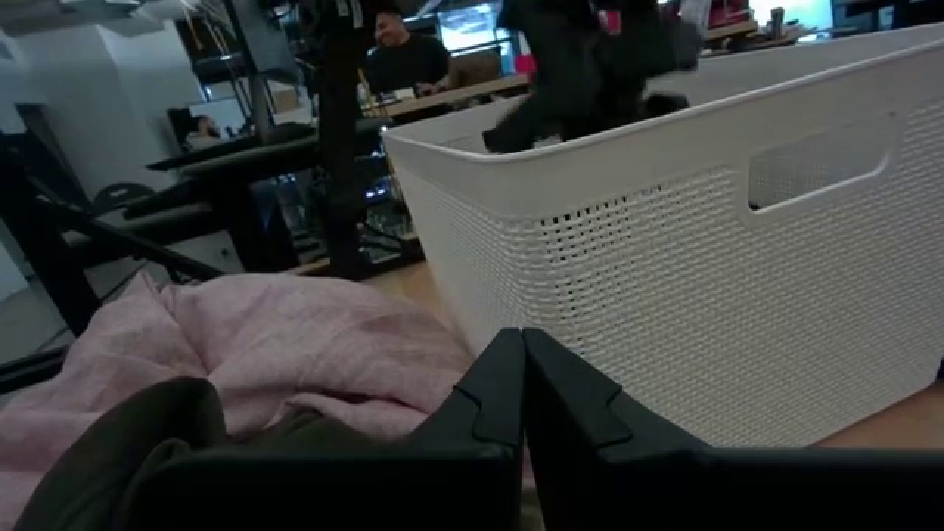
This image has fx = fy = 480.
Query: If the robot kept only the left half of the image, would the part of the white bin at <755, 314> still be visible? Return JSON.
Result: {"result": "no"}
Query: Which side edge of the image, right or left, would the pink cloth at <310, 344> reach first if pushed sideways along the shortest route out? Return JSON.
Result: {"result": "left"}
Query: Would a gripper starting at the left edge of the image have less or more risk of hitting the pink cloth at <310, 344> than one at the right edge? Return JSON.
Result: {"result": "more"}
